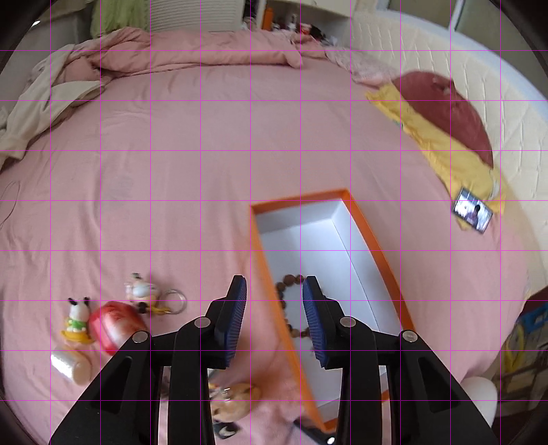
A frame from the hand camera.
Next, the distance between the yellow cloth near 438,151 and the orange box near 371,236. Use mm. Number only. 502
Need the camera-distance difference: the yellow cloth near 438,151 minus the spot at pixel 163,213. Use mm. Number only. 177
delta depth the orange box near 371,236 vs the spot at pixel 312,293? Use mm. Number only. 137
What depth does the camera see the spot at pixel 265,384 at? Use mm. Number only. 184
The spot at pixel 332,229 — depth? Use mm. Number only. 298
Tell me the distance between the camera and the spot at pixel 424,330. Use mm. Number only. 229
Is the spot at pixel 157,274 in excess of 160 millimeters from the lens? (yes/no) yes
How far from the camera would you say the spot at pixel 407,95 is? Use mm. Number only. 486
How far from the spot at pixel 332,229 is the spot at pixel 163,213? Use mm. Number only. 245
